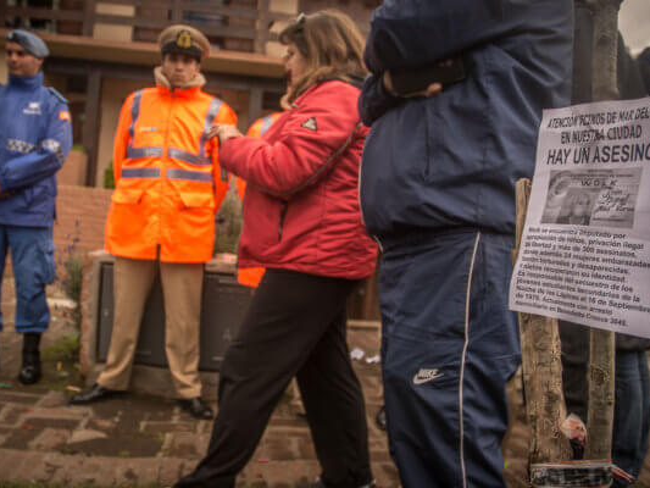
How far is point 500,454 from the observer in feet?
4.30

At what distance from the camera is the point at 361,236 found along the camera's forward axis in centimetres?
206

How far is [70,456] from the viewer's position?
2.61 metres

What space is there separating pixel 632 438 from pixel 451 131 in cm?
146

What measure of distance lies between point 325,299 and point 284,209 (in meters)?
0.39

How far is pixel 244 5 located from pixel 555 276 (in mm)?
12939

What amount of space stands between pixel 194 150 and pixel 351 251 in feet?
5.56

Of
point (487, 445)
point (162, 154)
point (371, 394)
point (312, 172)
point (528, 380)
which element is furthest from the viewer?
point (371, 394)

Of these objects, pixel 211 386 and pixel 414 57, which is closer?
pixel 414 57

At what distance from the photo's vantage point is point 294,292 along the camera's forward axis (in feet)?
6.51

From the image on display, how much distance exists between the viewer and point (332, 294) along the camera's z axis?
6.72 ft

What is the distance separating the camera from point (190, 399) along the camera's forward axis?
11.1 feet

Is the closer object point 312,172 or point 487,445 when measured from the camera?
point 487,445

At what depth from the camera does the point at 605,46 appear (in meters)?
0.94

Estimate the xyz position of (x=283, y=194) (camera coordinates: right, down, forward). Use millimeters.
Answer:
(-158, -188, 1986)

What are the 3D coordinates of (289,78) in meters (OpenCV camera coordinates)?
(-0.16, -0.75, 2.38)

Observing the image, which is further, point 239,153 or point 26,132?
point 26,132

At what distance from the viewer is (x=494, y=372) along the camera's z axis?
1.28 meters

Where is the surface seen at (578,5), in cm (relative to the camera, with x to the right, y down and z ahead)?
(72, -68, 149)

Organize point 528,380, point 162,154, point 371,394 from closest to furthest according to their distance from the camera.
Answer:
point 528,380 → point 162,154 → point 371,394

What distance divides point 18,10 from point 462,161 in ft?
41.2

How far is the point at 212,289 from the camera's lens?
3.64 m

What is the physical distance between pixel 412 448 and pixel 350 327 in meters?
5.25
